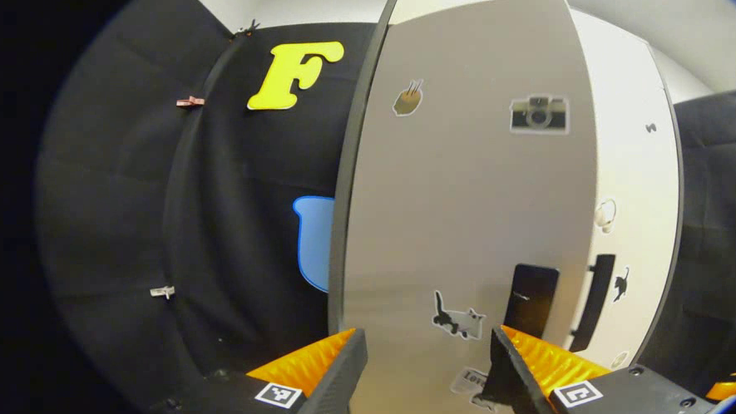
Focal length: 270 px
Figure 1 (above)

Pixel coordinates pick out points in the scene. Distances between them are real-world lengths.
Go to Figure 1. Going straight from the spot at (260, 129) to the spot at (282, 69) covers 252 mm.
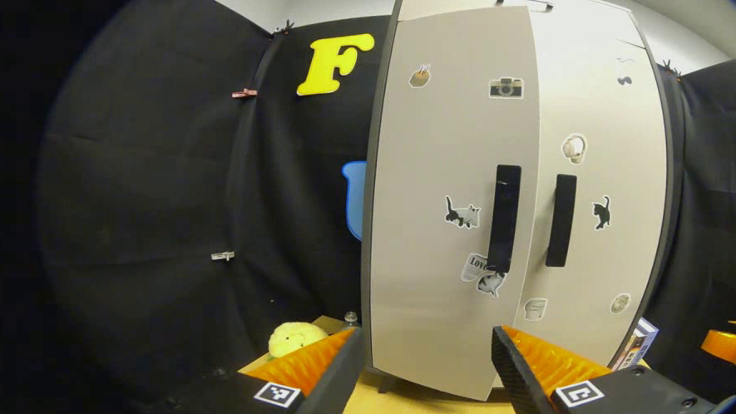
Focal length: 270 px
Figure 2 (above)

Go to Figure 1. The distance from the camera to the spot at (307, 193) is 714 mm.
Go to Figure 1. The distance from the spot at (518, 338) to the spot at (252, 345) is 917 mm.
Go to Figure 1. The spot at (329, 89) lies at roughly 727 mm from the camera.
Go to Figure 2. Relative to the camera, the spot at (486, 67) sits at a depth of 275 mm.
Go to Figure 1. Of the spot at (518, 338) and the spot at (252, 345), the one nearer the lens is the spot at (518, 338).
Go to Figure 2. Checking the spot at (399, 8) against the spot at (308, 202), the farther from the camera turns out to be the spot at (308, 202).
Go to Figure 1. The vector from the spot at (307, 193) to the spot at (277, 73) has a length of 494 mm.
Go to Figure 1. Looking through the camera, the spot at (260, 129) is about 758 mm away.
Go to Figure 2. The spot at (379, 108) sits 385 mm from the camera.
